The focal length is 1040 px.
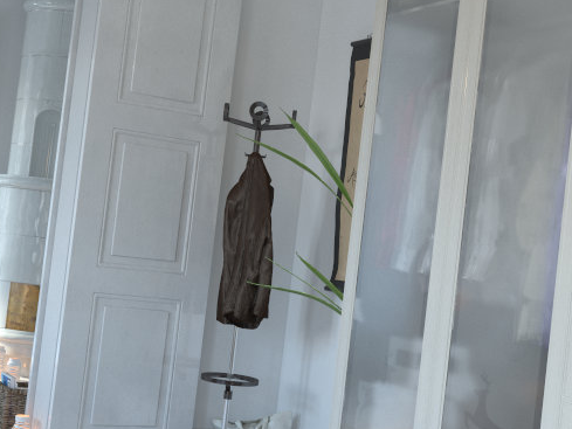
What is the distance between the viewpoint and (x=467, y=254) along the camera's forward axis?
16.7 ft

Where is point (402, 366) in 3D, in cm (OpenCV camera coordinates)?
(61, 79, 542)

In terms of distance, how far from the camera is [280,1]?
16.3 ft

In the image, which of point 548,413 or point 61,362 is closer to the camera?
point 548,413

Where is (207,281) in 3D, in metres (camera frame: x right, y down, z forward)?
(-0.36, 0.30, 4.71)

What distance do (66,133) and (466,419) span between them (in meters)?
2.34

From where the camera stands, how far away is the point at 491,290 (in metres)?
4.87

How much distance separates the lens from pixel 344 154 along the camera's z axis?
15.4ft

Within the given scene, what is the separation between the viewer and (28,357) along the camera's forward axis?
269 inches

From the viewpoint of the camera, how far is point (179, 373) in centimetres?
465

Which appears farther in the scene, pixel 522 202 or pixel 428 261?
pixel 428 261

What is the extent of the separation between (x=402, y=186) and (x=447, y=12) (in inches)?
39.4

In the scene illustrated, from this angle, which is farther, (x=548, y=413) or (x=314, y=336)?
(x=314, y=336)

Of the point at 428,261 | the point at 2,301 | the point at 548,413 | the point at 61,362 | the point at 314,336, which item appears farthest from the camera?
the point at 2,301

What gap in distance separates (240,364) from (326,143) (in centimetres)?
112

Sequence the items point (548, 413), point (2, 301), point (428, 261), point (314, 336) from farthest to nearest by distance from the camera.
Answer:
point (2, 301), point (428, 261), point (314, 336), point (548, 413)

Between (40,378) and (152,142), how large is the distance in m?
1.17

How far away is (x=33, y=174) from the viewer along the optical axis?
6.99m

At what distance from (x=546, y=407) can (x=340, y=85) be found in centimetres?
263

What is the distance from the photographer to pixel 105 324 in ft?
14.7

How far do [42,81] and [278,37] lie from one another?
2576 millimetres

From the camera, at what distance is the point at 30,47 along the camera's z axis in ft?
23.1

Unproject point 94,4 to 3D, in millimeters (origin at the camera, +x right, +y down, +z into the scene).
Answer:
(-850, -932, 4556)
